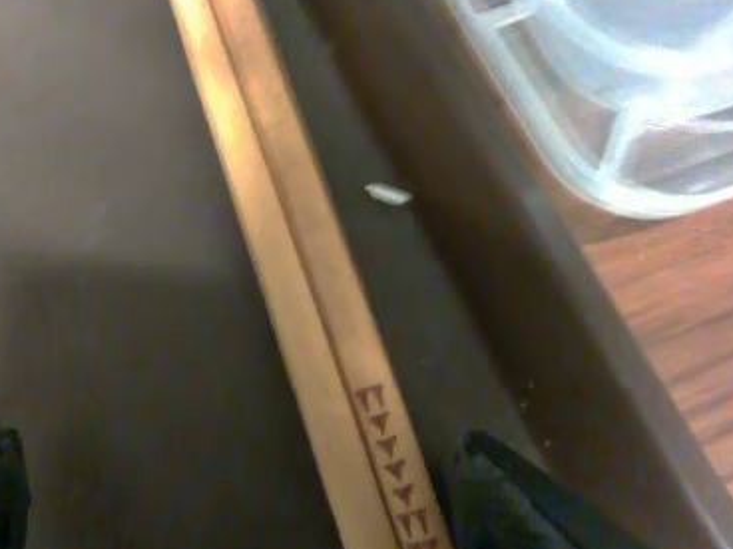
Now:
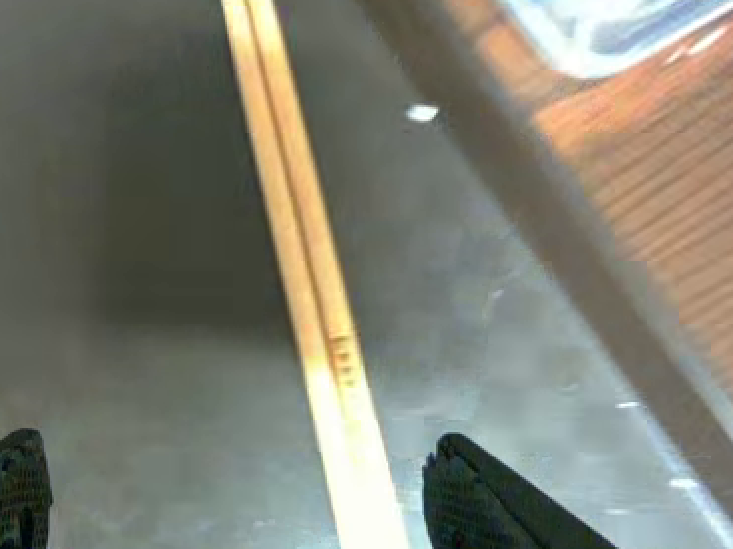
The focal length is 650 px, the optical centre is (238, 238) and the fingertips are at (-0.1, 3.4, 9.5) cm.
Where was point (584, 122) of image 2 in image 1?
[621, 283]
